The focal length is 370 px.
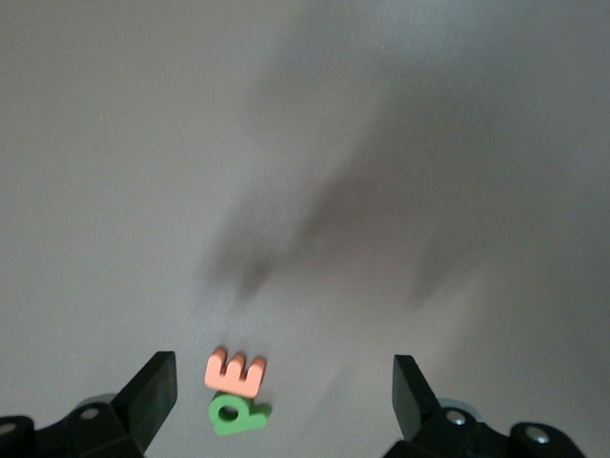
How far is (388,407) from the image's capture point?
0.21m

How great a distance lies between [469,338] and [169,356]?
0.515ft

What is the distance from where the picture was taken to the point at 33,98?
20.0 cm

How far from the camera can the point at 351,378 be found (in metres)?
0.21

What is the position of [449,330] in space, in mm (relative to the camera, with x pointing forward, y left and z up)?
(205, -79, -54)

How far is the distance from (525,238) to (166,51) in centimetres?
21.3

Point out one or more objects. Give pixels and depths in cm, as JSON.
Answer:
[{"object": "orange letter", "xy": [234, 372], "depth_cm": 21.0}, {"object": "green letter", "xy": [236, 417], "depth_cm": 21.6}]

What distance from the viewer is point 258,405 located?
220mm

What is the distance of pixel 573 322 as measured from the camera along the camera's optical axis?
0.655 feet

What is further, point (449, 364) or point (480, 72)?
point (449, 364)

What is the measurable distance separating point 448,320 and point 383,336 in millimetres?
37

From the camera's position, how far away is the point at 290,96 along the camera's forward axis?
0.628ft

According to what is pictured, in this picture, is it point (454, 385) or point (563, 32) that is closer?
point (563, 32)

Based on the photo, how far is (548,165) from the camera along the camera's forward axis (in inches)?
7.42

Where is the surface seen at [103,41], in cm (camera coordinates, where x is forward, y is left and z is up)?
(19.3, 10.8, 10.1)

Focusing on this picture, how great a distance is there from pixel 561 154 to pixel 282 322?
0.17 metres

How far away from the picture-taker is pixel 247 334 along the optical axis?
21.3cm

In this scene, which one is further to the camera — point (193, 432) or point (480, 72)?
point (193, 432)
